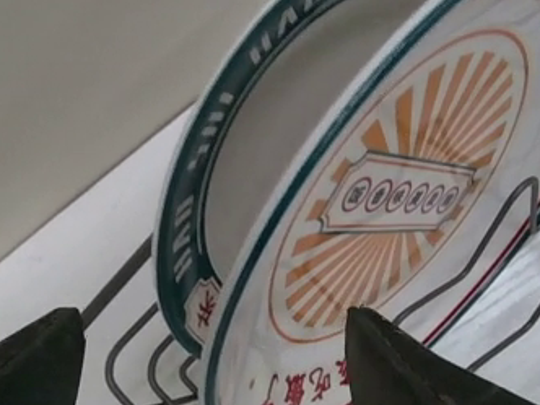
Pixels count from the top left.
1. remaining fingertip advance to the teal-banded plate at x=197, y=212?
4.9 centimetres.
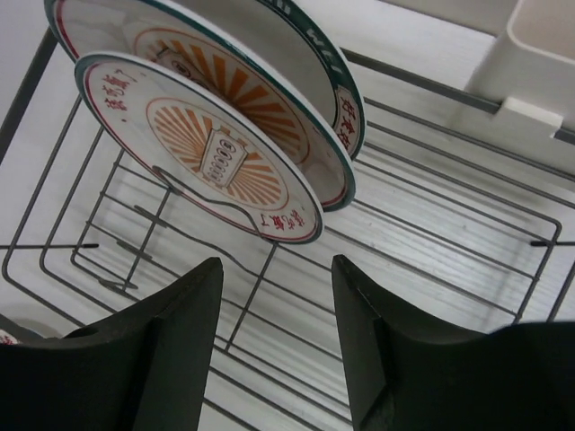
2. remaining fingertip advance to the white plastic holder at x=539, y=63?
7.2 centimetres.
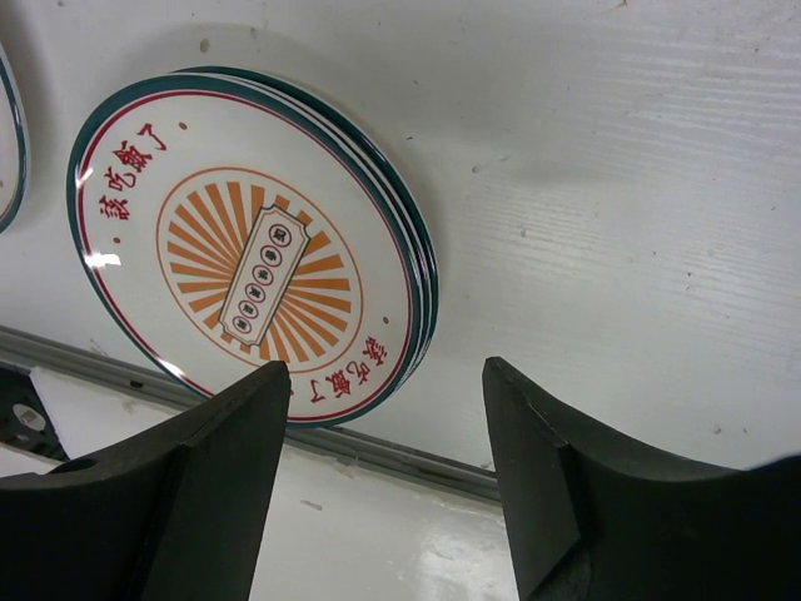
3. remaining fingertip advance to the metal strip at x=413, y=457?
4.2 centimetres.
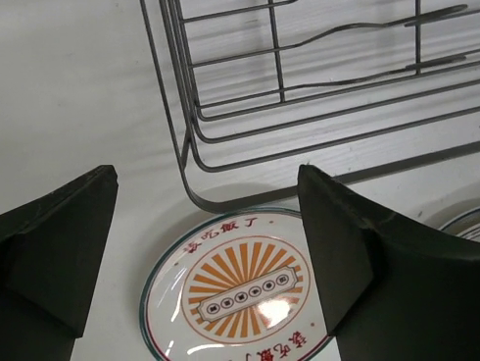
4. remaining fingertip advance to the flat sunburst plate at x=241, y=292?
2.6 centimetres.
